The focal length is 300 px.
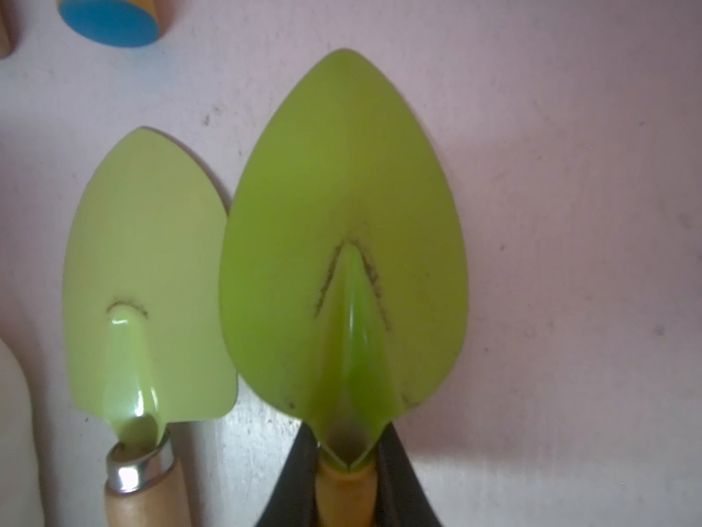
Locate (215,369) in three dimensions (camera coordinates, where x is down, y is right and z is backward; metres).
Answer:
(0.033, -0.046, -0.099)

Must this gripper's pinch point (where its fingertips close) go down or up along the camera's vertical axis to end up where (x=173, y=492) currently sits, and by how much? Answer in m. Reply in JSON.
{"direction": "down", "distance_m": 0.024}

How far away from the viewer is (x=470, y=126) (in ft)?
0.303

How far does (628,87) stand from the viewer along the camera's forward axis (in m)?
0.087

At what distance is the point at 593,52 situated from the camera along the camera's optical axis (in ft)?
0.284

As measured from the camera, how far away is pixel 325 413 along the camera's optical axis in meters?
0.075

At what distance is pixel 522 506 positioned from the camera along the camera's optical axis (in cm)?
10.2

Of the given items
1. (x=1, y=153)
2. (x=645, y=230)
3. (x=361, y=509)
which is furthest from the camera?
(x=1, y=153)

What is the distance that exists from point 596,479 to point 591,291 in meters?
0.058

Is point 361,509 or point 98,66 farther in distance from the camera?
point 98,66

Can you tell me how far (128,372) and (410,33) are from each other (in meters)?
0.138

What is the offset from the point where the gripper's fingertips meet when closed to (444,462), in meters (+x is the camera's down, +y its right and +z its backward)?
(0.014, 0.034, -0.009)

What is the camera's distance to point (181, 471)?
106 millimetres

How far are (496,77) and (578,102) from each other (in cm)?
2.4

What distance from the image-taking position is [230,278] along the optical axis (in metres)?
0.086

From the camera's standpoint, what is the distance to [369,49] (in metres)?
0.093

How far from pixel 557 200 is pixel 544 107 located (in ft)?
0.086

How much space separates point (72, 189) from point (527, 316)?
0.170 metres

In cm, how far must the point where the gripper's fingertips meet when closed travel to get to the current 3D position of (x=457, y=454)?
4.1

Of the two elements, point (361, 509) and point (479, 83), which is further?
point (479, 83)

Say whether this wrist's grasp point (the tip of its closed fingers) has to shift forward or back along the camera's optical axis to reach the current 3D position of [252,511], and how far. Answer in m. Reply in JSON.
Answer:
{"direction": "forward", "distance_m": 0.020}

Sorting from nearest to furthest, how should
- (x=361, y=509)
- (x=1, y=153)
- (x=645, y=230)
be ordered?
(x=361, y=509)
(x=645, y=230)
(x=1, y=153)

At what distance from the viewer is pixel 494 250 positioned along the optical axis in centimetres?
9.5

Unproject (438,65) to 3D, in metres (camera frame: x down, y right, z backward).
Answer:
(-0.057, 0.027, -0.091)

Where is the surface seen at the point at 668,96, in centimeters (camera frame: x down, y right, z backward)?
(-4.4, 9.0, -8.6)

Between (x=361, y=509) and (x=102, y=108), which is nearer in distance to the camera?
(x=361, y=509)

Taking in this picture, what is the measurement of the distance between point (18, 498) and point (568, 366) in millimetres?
201
